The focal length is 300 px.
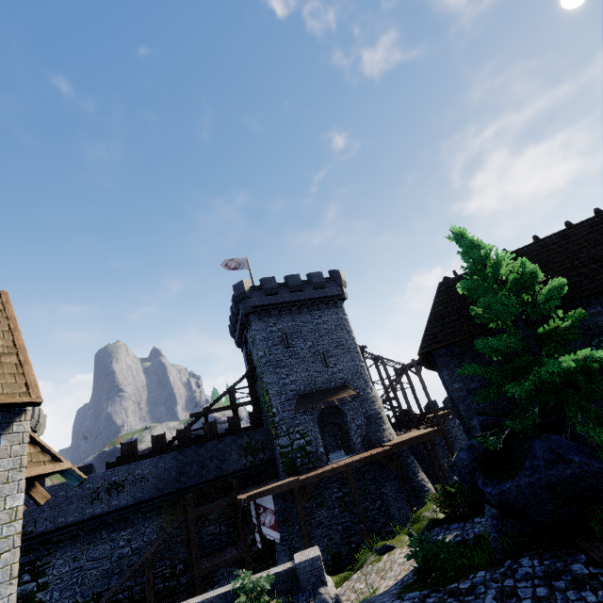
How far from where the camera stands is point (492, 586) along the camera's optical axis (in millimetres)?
6898

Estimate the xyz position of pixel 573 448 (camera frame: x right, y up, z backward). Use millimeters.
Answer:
(7276, -3922, -8070)

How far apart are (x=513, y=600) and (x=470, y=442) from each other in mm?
3708

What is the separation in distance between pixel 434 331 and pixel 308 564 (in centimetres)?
1040

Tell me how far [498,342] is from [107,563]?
2656 cm

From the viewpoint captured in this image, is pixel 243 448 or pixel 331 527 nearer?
pixel 331 527

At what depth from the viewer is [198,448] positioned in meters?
23.8

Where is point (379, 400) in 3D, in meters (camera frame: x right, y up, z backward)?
(7.14, -9.13, -27.69)

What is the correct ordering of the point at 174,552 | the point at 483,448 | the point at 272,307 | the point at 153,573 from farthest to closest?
the point at 272,307, the point at 174,552, the point at 153,573, the point at 483,448

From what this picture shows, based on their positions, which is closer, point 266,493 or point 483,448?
point 483,448

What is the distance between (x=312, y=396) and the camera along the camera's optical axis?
85.3ft

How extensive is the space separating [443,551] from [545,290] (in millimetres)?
8410

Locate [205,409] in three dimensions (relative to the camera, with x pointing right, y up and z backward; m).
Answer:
(-8.40, -9.48, -26.48)

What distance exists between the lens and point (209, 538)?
21859mm

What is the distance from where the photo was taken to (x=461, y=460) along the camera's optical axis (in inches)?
366

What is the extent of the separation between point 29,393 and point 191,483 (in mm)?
21294

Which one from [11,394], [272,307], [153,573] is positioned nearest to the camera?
[11,394]

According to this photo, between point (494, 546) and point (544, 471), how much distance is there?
2911 mm

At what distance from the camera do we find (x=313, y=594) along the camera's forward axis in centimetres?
1071

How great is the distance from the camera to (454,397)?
1259cm

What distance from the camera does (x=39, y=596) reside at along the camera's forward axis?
711 inches

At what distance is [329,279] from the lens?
31734 mm

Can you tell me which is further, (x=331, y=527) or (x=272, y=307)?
(x=272, y=307)
